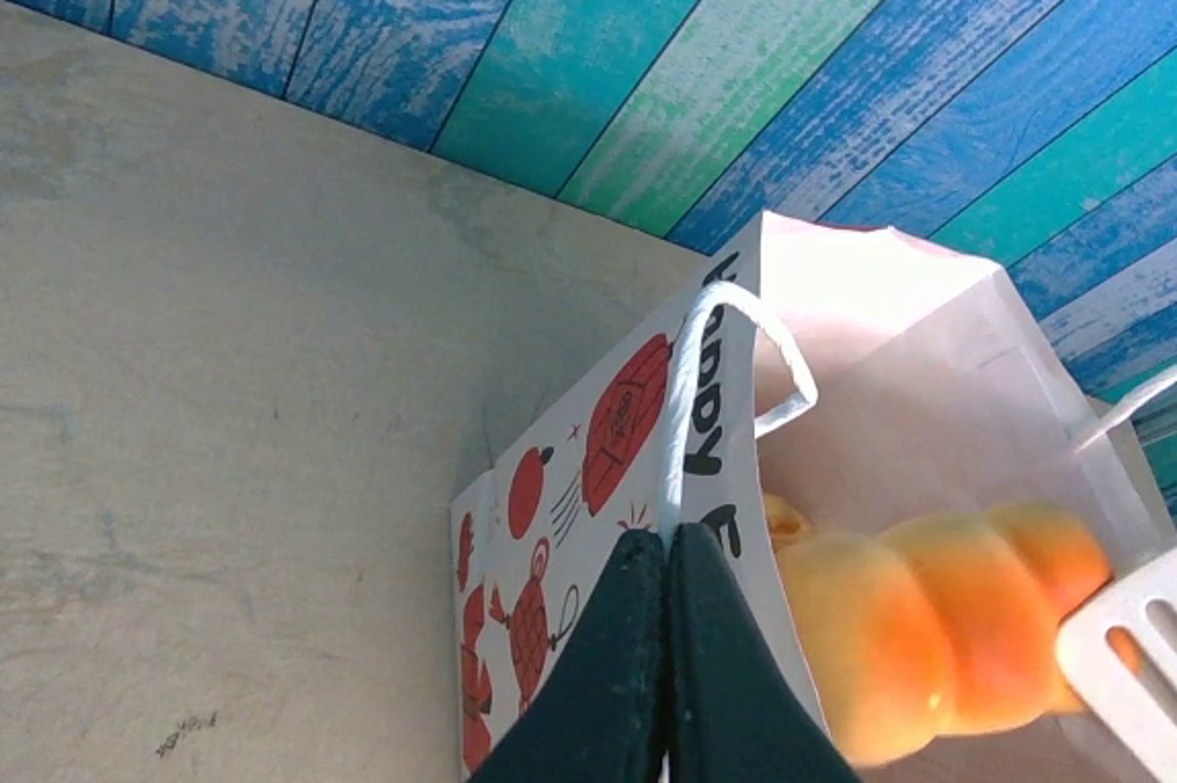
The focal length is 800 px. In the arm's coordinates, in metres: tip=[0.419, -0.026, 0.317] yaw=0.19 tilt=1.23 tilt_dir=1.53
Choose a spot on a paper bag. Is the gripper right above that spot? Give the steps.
Paper bag: at (556, 548)
Going straight down, the gripper lands: below the picture
Gap right in the picture ≈ 0.058 m
Gap up in the picture ≈ 0.070 m
Picture right, in the arm's axes = (cos(yaw), sin(yaw)) = (cos(0.19), sin(0.19)) = (0.982, 0.189)
Picture up, in the arm's axes = (-sin(yaw), cos(yaw)) = (-0.189, 0.982)
Move = gap right × picture right + gap up × picture up = 0.058 × (0.982, 0.189) + 0.070 × (-0.189, 0.982) = (0.044, 0.080) m
Target = tip + move = (0.419, -0.026) + (0.044, 0.080) = (0.463, 0.054) m
Length of the move = √(0.044² + 0.080²) = 0.091 m
Lined up (within 0.02 m)? 0.091 ≥ 0.02, so no
